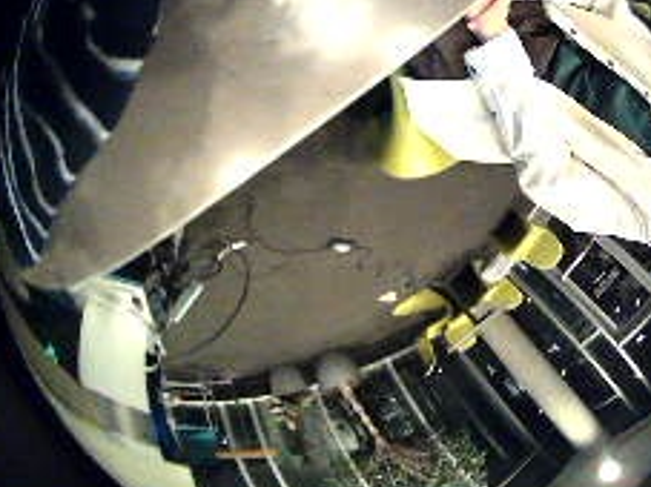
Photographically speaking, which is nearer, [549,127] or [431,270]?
[549,127]

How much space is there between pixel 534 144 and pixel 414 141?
0.29 metres

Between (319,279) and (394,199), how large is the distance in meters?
0.75

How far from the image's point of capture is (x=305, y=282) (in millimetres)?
1520

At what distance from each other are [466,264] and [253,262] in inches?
97.71

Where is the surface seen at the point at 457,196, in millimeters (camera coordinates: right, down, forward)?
(977, -317, 1382)

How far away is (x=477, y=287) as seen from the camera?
2.47 m

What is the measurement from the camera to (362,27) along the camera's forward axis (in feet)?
0.19

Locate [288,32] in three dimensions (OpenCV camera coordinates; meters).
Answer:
(-0.019, -0.074, 0.055)

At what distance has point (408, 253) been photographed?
1699 mm

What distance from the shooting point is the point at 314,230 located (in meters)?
1.20

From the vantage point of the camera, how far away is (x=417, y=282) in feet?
7.10

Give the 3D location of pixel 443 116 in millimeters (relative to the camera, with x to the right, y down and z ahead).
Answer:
(221, -238, 319)

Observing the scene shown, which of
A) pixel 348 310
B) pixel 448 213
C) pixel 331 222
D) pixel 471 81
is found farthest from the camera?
pixel 348 310

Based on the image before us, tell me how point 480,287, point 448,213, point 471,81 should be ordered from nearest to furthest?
point 471,81, point 448,213, point 480,287

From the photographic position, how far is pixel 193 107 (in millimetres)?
67

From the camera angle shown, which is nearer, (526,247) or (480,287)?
(526,247)

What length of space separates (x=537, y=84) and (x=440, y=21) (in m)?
0.28

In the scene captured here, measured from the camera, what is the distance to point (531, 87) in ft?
0.51

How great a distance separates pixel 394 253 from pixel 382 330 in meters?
1.75

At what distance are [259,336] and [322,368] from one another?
1.22 m

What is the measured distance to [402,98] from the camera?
38.8 cm

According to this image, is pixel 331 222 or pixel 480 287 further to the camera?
pixel 480 287
